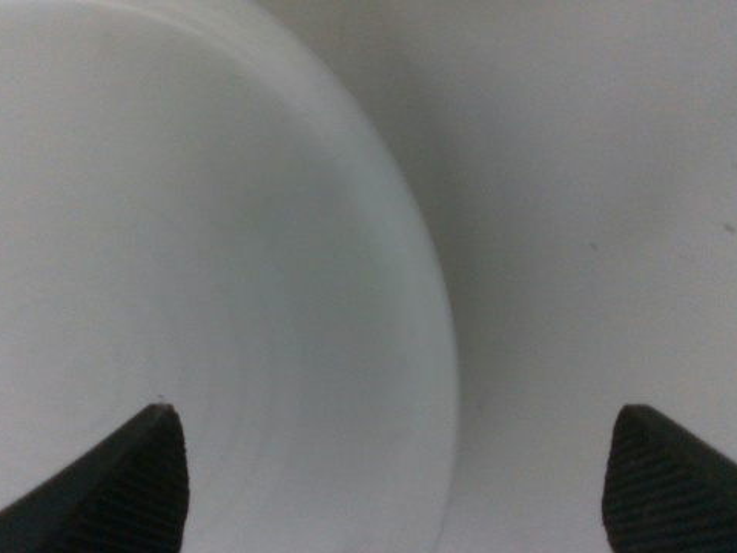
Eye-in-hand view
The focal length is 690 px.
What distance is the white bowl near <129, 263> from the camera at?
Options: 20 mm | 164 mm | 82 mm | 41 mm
164 mm

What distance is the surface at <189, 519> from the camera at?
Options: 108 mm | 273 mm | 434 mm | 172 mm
172 mm

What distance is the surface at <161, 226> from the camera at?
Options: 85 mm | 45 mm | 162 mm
162 mm

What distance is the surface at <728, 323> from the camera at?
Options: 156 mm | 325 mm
156 mm

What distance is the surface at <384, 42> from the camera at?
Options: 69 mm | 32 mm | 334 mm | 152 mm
152 mm

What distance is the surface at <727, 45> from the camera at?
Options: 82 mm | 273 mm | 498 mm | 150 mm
150 mm

